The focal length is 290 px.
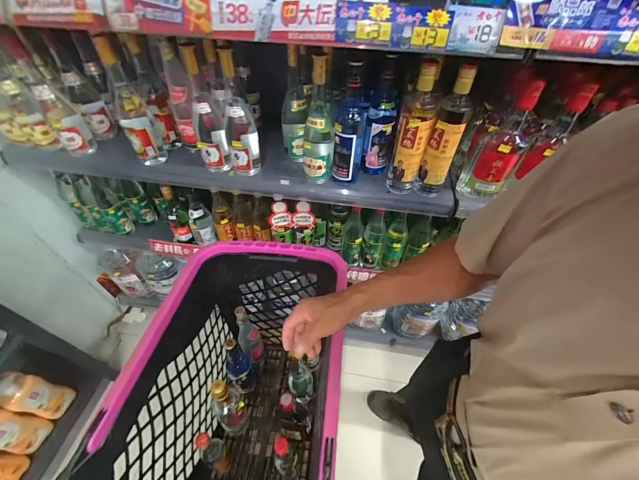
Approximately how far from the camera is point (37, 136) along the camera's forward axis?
0.735 m

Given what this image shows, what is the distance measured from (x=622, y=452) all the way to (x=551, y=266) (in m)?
0.125

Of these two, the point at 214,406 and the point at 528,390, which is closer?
the point at 528,390

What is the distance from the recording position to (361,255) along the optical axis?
35.20 inches

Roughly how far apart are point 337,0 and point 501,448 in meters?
0.578

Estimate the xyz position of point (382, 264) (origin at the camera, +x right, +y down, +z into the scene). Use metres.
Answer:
(0.200, 0.078, 0.918)

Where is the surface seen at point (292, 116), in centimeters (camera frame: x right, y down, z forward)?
(-6.5, -30.0, 70.7)

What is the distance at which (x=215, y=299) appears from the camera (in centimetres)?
84.2

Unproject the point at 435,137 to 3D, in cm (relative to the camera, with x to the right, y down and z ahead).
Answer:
(23.5, -20.7, 58.6)

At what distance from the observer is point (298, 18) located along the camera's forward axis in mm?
442

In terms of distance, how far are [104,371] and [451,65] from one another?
136.8 cm

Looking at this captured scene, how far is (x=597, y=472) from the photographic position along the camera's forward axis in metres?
0.184

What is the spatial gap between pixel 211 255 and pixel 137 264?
532 millimetres

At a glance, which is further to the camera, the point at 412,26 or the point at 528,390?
the point at 412,26

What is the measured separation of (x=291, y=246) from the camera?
0.715m

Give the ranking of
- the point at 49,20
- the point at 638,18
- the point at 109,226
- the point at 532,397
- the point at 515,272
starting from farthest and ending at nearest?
the point at 109,226
the point at 49,20
the point at 638,18
the point at 515,272
the point at 532,397

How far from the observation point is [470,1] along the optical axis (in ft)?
1.353

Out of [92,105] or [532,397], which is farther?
[92,105]

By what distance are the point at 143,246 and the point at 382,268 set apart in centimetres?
85.7

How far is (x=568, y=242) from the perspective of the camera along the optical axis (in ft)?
0.739

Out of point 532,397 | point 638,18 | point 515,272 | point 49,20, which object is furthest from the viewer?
point 49,20

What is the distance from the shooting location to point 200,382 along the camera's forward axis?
0.709 metres

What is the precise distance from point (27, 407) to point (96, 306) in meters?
0.412
